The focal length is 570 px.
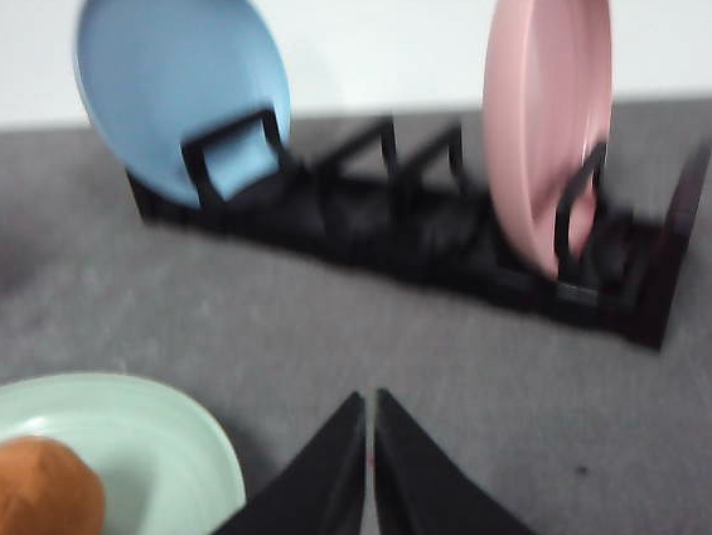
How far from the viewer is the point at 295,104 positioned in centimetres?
72.5

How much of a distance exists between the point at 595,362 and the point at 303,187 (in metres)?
0.297

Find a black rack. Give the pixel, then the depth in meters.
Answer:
(432, 242), 0.370 meters

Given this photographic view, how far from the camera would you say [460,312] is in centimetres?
34.5

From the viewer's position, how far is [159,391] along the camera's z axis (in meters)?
0.271

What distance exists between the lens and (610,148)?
0.539 m

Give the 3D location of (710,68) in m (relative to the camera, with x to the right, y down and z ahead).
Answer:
(0.403, -0.226, 0.646)

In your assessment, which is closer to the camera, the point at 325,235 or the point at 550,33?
the point at 550,33

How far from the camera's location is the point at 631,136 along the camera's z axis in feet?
1.839

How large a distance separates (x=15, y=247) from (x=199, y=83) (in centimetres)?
20.0

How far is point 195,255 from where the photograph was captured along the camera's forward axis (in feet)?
1.423

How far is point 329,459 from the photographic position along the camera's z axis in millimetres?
92

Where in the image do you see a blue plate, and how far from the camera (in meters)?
(182,78), 0.471 meters

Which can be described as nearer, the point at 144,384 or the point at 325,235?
the point at 144,384

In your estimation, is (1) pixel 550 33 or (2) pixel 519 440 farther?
(1) pixel 550 33

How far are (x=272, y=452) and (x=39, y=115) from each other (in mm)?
697

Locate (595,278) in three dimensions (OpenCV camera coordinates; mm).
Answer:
(136, 6, 322)

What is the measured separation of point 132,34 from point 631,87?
0.543 meters

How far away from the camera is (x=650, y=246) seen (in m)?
0.371

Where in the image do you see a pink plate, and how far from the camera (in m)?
[545, 105], 0.353 m
